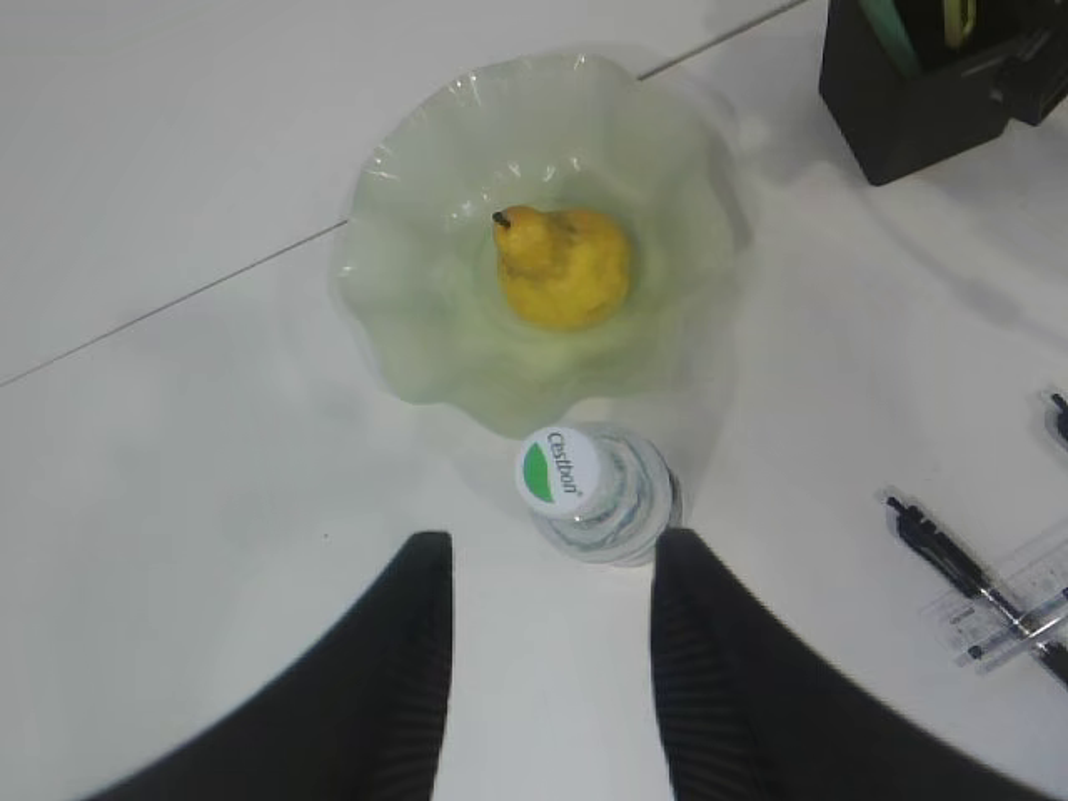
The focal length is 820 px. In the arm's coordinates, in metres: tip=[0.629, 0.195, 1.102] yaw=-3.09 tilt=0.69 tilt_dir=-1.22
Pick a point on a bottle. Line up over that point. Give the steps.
Bottle: pixel (598, 491)
Where the gripper would land: (693, 608)
Gap right in the picture ≈ -0.018 m
Gap up in the picture ≈ 0.036 m
Picture right, in the arm's axes = (cos(yaw), sin(yaw)) = (cos(-3.09), sin(-3.09)) = (-0.999, -0.052)
Picture up, in the arm's axes = (-sin(yaw), cos(yaw)) = (0.052, -0.999)
Move = gap right × picture right + gap up × picture up = -0.018 × (-0.999, -0.052) + 0.036 × (0.052, -0.999) = (0.020, -0.035) m
Target = tip + move = (0.629, 0.195) + (0.020, -0.035) = (0.649, 0.160) m
Distance to move = √(0.020² + (-0.035)²) = 0.040 m
Lined up before moving (within 0.02 m)? 0.040 ≥ 0.02, so no
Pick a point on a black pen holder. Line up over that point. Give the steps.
Black pen holder: pixel (903, 124)
Where the gripper would land: (693, 608)
Gap right in the picture ≈ 0.113 m
Gap up in the picture ≈ 0.220 m
Picture right, in the arm's axes = (cos(yaw), sin(yaw)) = (cos(-3.09), sin(-3.09)) = (-0.999, -0.052)
Picture up, in the arm's axes = (-sin(yaw), cos(yaw)) = (0.052, -0.999)
Move = gap right × picture right + gap up × picture up = 0.113 × (-0.999, -0.052) + 0.220 × (0.052, -0.999) = (-0.101, -0.226) m
Target = tip + move = (0.629, 0.195) + (-0.101, -0.226) = (0.528, -0.031) m
Distance to move = √((-0.101)² + (-0.226)²) = 0.248 m
Lined up before moving (within 0.02 m)? 0.248 ≥ 0.02, so no
